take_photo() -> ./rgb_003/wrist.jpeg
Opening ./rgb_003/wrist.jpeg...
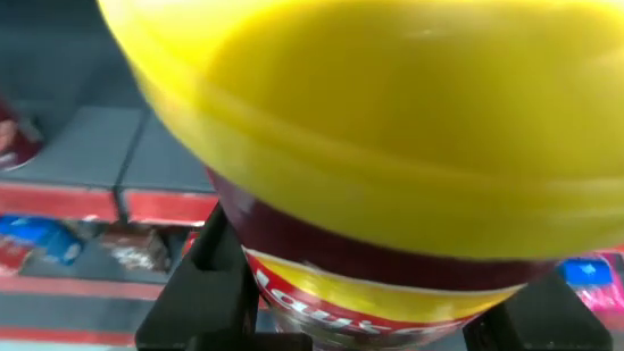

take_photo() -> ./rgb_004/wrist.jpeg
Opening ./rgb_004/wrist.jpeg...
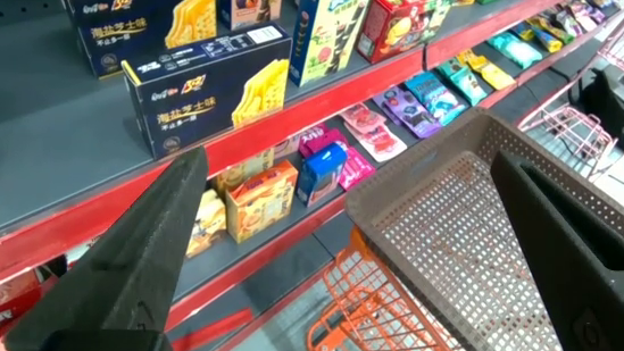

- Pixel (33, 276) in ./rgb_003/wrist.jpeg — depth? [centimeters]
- Around 83.2 cm
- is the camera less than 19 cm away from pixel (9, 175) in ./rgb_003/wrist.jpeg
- No
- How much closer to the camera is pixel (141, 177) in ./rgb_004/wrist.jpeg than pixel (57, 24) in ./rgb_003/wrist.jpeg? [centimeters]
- 20.4 cm
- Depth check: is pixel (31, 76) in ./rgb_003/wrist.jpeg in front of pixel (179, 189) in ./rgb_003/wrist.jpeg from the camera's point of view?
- No
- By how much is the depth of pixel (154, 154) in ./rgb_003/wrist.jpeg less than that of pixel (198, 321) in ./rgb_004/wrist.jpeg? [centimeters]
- 62.1 cm
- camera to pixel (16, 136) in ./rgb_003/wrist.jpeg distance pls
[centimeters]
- Around 45.2 cm
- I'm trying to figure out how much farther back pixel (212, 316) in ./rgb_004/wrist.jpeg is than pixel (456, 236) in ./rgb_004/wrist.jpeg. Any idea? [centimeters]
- Around 54.8 cm
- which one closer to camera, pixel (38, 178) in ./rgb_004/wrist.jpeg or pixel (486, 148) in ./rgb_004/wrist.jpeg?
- Pixel (38, 178) in ./rgb_004/wrist.jpeg
